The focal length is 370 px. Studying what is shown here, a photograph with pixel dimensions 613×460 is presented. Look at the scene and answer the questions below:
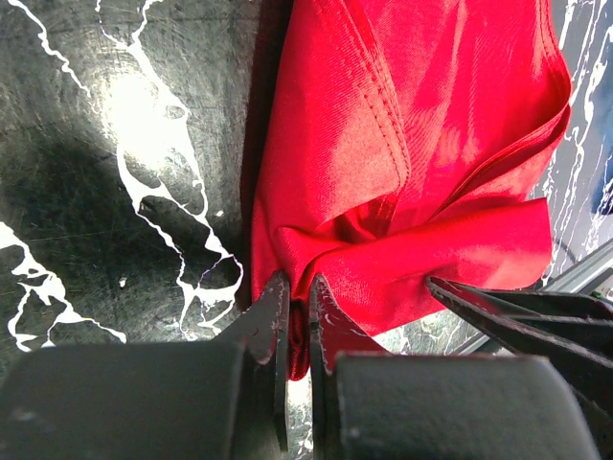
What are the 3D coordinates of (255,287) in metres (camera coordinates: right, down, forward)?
(-0.021, 0.022, 0.149)

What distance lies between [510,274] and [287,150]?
165 mm

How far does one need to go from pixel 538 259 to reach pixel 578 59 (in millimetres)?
151

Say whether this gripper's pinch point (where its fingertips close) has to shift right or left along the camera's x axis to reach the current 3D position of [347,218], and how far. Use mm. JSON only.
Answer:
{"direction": "right", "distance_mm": 18}

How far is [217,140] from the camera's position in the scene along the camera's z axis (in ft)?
0.411

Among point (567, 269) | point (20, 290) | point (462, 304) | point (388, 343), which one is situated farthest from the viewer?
point (567, 269)

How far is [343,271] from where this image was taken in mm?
152

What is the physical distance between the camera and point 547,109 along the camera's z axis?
0.225 m

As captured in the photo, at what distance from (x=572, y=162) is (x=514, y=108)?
0.462 feet

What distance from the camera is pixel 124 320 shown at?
0.127 meters

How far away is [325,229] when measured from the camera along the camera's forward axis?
152 millimetres

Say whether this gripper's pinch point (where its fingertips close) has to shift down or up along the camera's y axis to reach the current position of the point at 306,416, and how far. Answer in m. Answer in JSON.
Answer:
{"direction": "down", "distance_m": 0.084}

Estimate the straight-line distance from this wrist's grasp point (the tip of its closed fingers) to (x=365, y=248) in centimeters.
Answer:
3.1

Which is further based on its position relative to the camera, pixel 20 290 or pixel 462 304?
pixel 462 304

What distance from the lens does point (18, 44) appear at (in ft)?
0.290

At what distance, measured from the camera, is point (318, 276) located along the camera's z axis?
137mm

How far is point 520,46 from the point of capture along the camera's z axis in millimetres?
203

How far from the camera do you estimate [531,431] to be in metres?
0.030

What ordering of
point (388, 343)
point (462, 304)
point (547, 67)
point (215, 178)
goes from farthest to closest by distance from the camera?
1. point (547, 67)
2. point (462, 304)
3. point (215, 178)
4. point (388, 343)

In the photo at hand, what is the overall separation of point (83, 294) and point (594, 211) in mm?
470

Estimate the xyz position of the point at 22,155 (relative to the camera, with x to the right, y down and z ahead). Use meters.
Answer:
(-0.074, -0.020, 0.096)

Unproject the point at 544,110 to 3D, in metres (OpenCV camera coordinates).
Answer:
(0.144, -0.075, 0.225)

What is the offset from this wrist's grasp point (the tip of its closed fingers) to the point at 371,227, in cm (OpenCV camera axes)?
(3.1, -2.2, 2.2)

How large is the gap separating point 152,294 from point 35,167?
5.3 cm

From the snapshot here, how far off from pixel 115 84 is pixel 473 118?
0.581ft

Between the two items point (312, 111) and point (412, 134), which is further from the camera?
point (412, 134)

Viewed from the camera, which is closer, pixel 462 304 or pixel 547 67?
pixel 462 304
